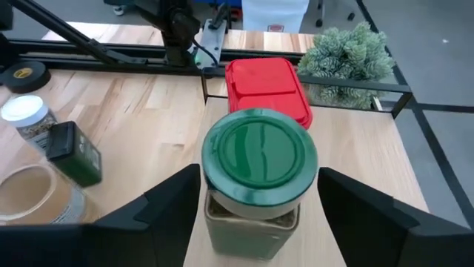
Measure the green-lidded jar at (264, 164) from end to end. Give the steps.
Physical span ≈ 4.3 cm
Endpoints: (203, 164), (316, 164)
Span in the image = 316 − 203 = 113 px
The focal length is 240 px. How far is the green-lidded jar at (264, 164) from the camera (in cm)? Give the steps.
Distance = focal length × physical span / span in the image = 240 × 4.3 / 113 = 9.1 cm
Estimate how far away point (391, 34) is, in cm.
225.6
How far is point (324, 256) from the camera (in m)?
0.169
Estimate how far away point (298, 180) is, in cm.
8.6
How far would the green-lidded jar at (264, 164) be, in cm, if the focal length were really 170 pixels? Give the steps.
Distance = focal length × physical span / span in the image = 170 × 4.3 / 113 = 6.5 cm
